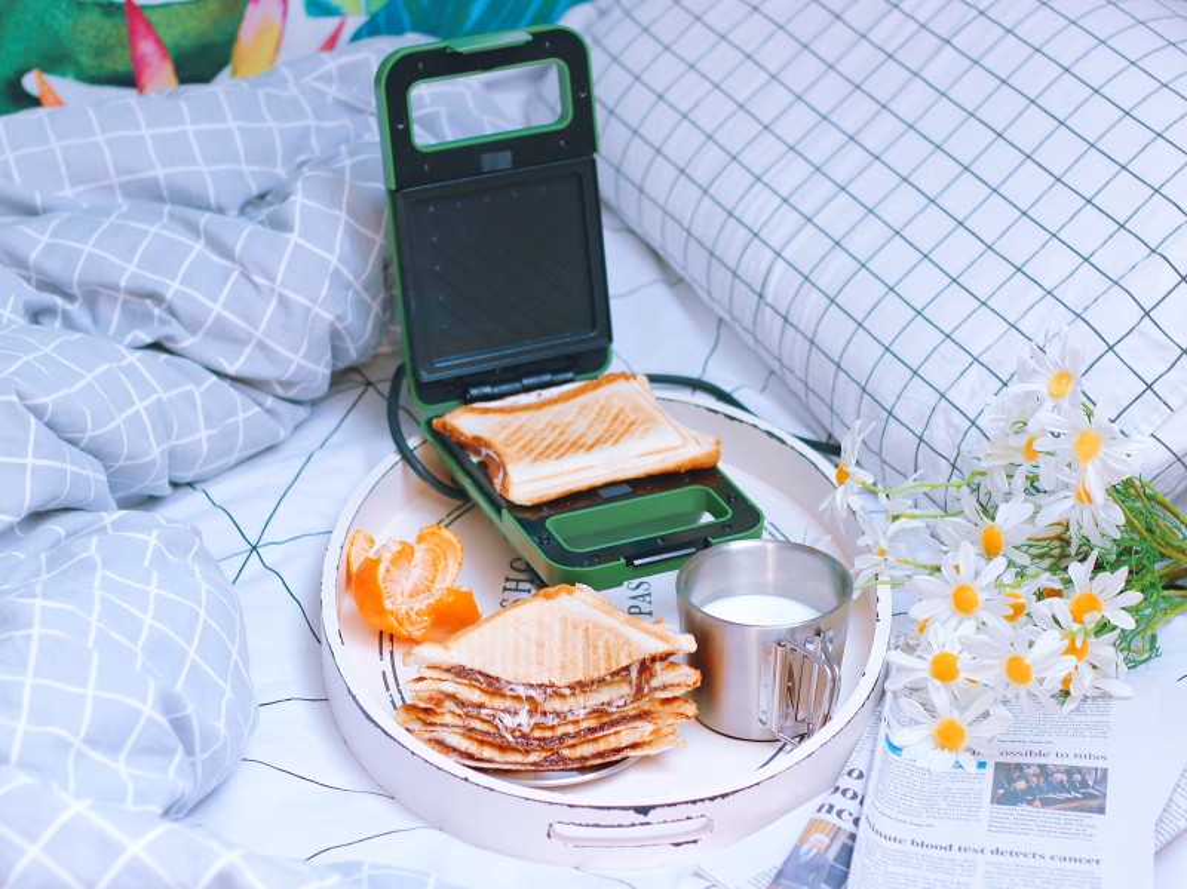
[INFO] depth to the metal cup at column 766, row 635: 40 inches
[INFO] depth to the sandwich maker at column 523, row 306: 49 inches
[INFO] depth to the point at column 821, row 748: 40 inches
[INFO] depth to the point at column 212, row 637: 41 inches
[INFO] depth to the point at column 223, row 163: 51 inches
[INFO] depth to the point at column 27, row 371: 44 inches
